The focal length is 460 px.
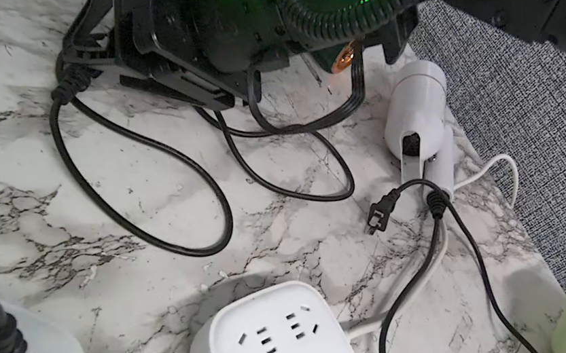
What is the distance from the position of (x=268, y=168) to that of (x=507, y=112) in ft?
1.577

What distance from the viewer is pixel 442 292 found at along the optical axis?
42.5 centimetres

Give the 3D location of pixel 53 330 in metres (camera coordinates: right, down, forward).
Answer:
(-0.099, 0.064, 0.195)

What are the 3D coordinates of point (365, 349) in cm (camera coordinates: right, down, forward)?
(6.3, 12.4, 32.9)

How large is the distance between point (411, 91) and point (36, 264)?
402 mm

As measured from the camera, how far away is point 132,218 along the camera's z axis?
11.15 inches

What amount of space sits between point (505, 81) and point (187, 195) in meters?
0.572

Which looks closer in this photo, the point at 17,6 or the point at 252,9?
the point at 252,9

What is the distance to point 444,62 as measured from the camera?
2.524 feet

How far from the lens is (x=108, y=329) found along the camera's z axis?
235 millimetres

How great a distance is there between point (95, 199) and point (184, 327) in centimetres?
8.8

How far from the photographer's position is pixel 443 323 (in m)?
0.399

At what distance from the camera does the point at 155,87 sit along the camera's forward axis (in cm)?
36.0

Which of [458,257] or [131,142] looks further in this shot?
[458,257]

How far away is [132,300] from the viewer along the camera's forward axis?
0.253 metres

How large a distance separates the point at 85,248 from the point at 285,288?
118mm

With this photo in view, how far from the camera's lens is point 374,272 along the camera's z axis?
0.384 metres

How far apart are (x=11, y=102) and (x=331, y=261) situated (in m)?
0.239

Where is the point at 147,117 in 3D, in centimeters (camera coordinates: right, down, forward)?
(-9.6, -3.6, 33.8)

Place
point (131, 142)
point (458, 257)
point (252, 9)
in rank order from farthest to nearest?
1. point (458, 257)
2. point (131, 142)
3. point (252, 9)

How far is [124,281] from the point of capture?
25.7cm

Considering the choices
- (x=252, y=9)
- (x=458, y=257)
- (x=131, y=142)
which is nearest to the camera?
(x=252, y=9)
